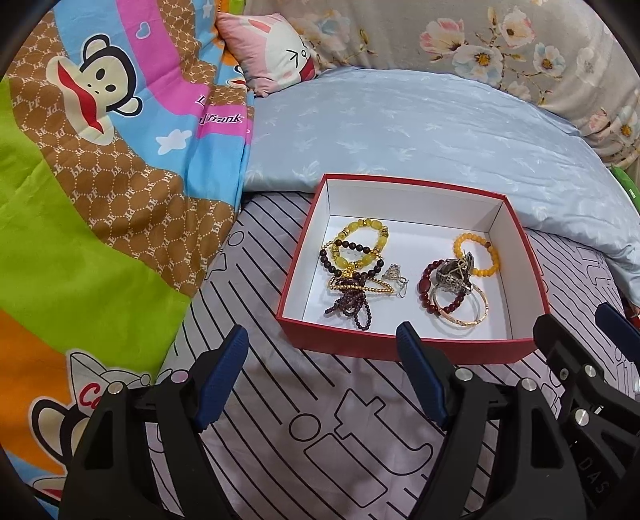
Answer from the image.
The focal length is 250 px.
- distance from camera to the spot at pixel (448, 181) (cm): 29.8
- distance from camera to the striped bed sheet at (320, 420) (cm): 17.3
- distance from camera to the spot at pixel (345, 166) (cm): 32.6
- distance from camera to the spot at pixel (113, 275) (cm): 19.1
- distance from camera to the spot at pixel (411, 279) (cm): 24.9
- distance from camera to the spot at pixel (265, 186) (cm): 34.1
